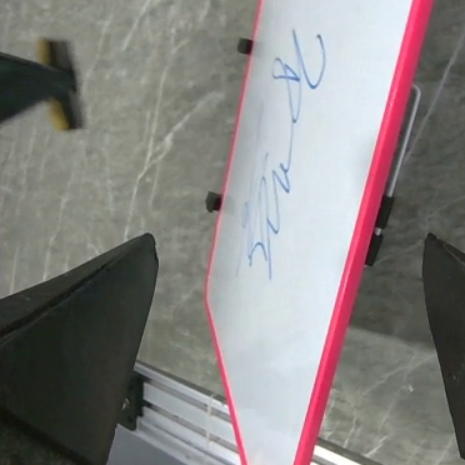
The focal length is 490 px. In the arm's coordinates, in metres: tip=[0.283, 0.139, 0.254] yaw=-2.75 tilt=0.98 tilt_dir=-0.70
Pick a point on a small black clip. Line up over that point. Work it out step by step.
Small black clip: pixel (213, 198)
Going straight down, the gripper lands at: (367, 228)
Error right in the image ≈ -0.250 m
Error up in the image ≈ -0.008 m (measured parallel to the ground, though from here the point appears above the landing spot)
Image right, in the arm's axes = (cos(yaw), sin(yaw)) = (cos(-2.75), sin(-2.75)) = (-0.924, -0.382)
Image up, in the arm's axes = (-sin(yaw), cos(yaw)) = (0.382, -0.924)
Move = error right × image right + error up × image up = -0.250 × (-0.924, -0.382) + (-0.008) × (0.382, -0.924) = (0.228, 0.103) m
New position = tip + move = (0.283, 0.139) + (0.228, 0.103) = (0.511, 0.242) m
Length of the move = √(0.228² + 0.103²) = 0.250 m
Lined up already (within 0.02 m)? 0.250 ≥ 0.02, so no
